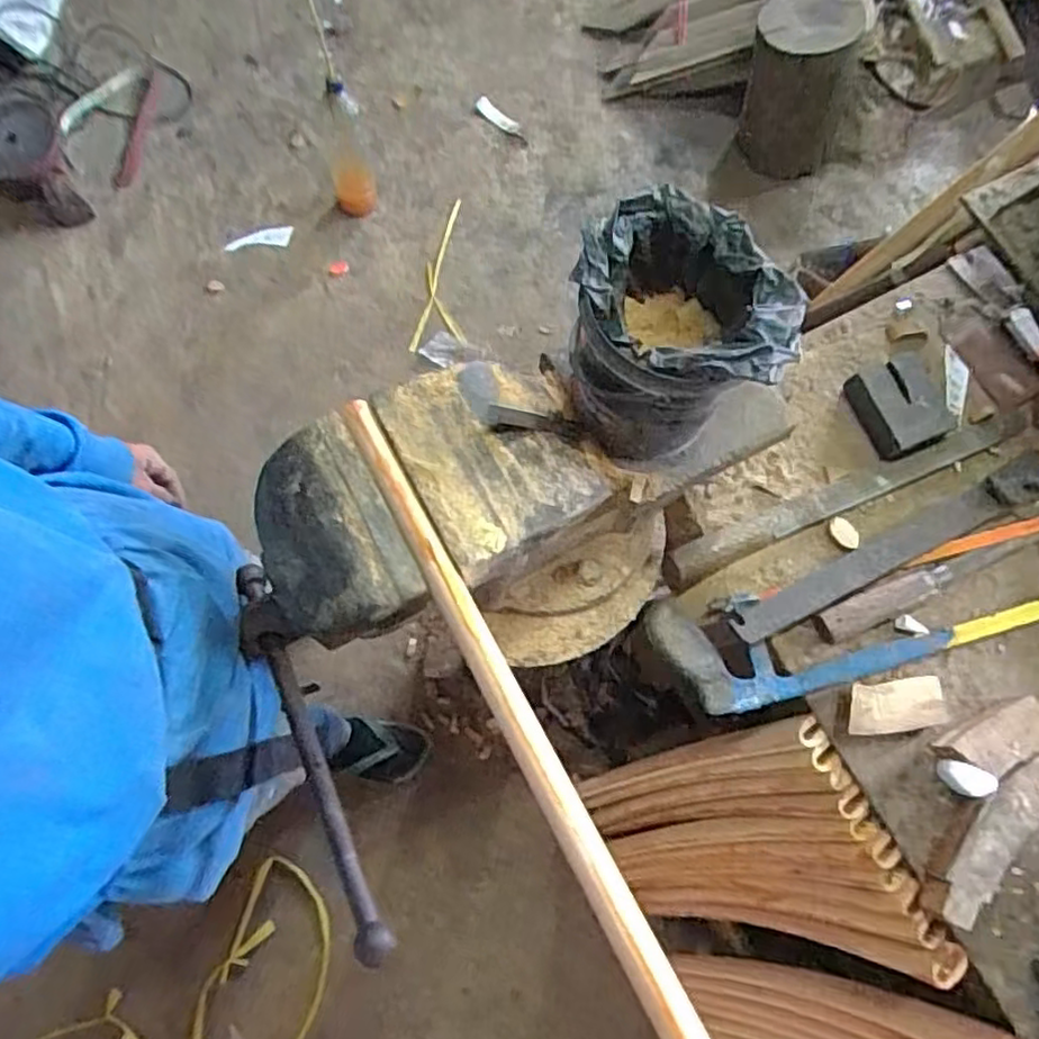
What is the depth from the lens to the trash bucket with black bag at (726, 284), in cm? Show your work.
Edge pixels: (668, 184), (668, 455)
Real size across the view ≈ 18.6 cm
Size in the image = 455 - 184 = 271 px
Focal length ≈ 740 px
Depth = focal length * real size / size in the image = 740 * 18.6 / 271 = 50.8 cm
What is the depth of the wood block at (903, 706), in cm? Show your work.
Edge pixels: (848, 712), (946, 701)
Real size across the view ≈ 8.6 cm
Size in the image = sqrt((946 - 848)^2 + (712 - 701)^2) = 99 px
Depth = focal length * real size / size in the image = 740 * 8.6 / 99 = 64.3 cm
